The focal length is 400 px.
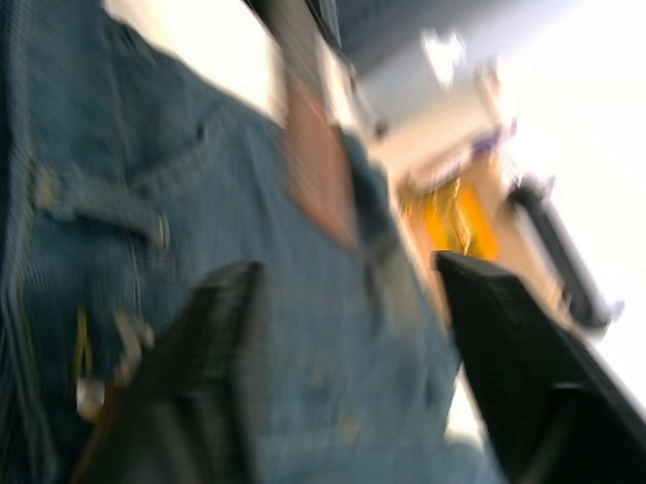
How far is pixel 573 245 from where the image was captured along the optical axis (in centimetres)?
55.9

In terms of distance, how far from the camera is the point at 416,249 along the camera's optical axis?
23.45 inches

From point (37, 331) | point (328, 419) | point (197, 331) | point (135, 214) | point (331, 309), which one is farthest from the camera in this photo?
point (331, 309)

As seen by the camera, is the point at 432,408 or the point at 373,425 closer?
the point at 373,425

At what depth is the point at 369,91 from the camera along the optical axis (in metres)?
0.643

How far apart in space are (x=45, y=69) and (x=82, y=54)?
2.7 centimetres

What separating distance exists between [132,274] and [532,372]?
142 millimetres

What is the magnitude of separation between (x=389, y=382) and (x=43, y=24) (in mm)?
289

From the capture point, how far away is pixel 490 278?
79 mm

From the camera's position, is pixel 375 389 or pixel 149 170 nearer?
pixel 149 170

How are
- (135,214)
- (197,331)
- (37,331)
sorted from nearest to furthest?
1. (197,331)
2. (37,331)
3. (135,214)

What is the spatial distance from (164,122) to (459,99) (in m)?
0.456

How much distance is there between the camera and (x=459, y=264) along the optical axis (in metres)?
0.089

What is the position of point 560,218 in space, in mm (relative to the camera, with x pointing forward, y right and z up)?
(539, 325, 27)

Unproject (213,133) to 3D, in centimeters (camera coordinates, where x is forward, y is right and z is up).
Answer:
(24.9, -6.8, 6.5)

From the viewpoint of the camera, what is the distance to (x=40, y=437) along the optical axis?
0.339 ft

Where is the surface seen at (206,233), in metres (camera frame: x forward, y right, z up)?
(0.208, -0.060, 0.002)

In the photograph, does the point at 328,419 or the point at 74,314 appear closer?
the point at 74,314

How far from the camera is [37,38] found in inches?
5.93

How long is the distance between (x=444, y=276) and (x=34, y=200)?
126 mm

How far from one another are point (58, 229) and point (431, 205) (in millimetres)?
536

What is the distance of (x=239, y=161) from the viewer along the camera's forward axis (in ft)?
0.872

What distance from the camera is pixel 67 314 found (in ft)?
0.403
